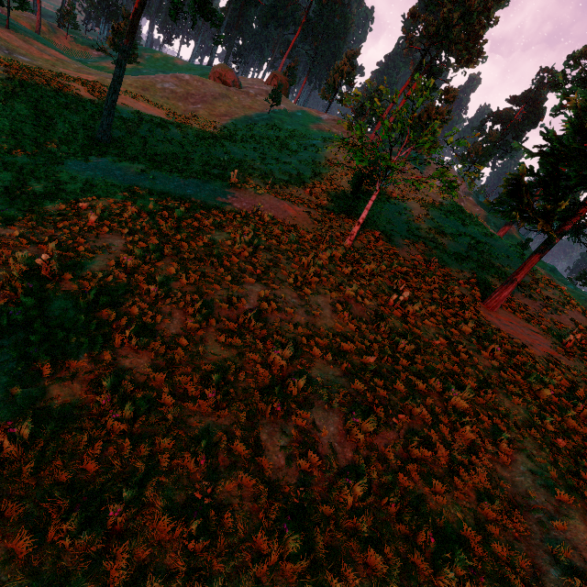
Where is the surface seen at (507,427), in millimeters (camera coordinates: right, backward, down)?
(5273, -7227, 3308)

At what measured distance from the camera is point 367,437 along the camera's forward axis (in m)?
5.73

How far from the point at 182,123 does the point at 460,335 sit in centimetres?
3257

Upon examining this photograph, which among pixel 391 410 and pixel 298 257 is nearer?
pixel 391 410

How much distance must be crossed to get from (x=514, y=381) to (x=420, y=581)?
6754 mm

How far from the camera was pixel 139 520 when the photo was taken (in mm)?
4137

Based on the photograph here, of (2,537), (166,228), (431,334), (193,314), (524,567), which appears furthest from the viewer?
(166,228)

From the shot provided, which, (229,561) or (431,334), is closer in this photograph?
(229,561)

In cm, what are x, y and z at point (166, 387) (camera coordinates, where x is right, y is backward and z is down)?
(-259, -599, 192)

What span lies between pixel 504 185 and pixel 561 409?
25.2 ft

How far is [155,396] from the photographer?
5816 mm

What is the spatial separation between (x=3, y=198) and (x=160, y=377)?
39.5 feet

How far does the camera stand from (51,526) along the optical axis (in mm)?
3750

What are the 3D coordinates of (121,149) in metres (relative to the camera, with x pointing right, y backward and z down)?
(-11.51, -19.64, -9.67)

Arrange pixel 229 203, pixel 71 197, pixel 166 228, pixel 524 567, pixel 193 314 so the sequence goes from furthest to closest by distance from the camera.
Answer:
pixel 229 203 > pixel 71 197 > pixel 166 228 > pixel 193 314 > pixel 524 567

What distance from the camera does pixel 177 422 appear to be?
17.9 ft

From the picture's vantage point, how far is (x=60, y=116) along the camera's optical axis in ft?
63.4

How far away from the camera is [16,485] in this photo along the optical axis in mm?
4227

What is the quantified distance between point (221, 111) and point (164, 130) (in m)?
14.6

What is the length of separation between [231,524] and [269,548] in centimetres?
63

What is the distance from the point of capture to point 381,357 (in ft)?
25.8

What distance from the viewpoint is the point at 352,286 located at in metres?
10.2
